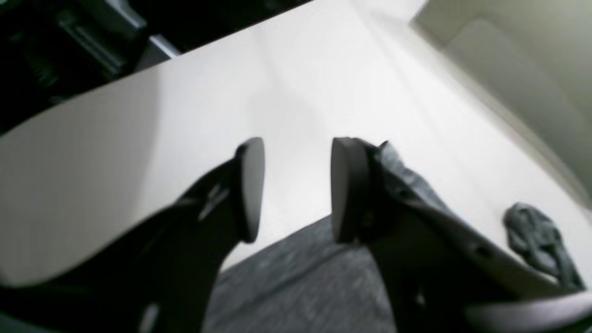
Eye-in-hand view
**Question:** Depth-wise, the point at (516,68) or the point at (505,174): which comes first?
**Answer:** the point at (505,174)

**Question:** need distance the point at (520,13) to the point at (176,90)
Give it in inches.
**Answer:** 26.6in

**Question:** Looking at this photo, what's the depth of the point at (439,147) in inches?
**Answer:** 15.8in

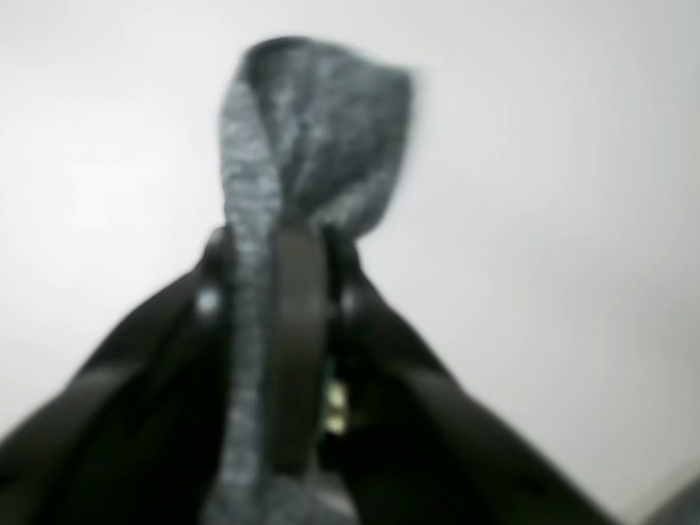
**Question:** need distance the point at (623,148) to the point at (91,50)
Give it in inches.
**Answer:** 4.5in

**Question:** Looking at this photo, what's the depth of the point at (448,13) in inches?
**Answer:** 5.2in

